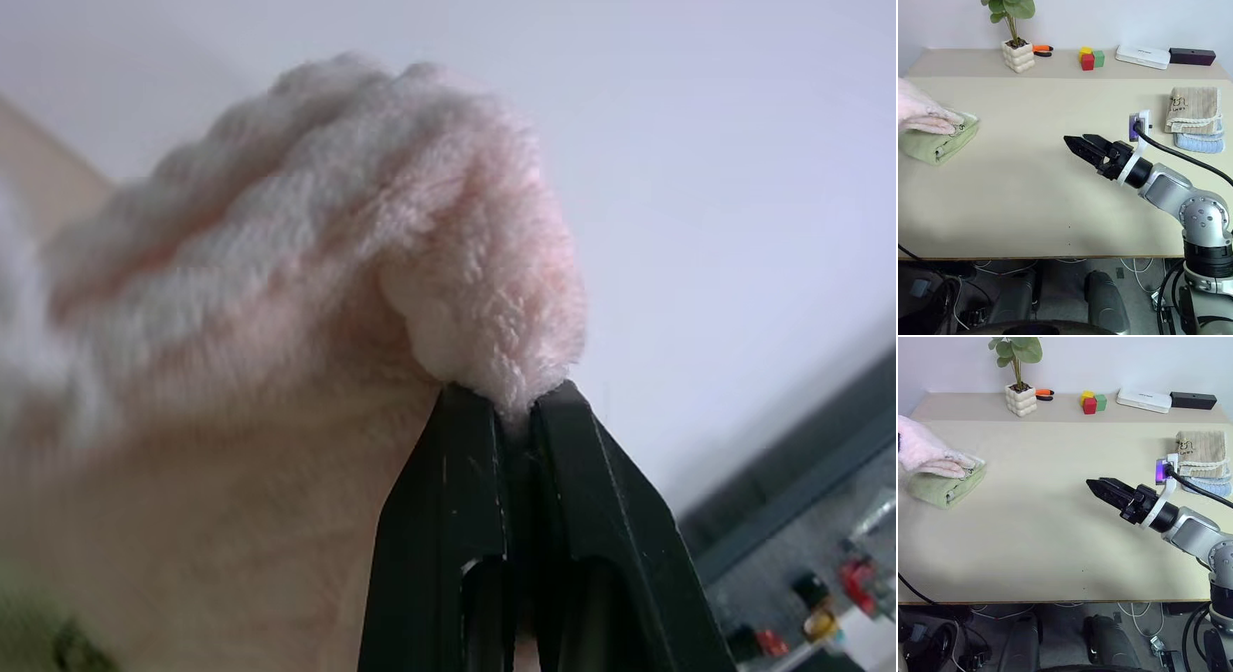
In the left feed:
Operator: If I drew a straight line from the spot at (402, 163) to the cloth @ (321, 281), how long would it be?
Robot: 2.1 cm.
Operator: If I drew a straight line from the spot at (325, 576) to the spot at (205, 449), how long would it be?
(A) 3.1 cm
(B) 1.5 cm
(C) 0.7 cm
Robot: A
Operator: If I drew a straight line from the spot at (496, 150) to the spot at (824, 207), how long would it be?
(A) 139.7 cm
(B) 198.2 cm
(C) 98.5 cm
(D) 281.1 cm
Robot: C
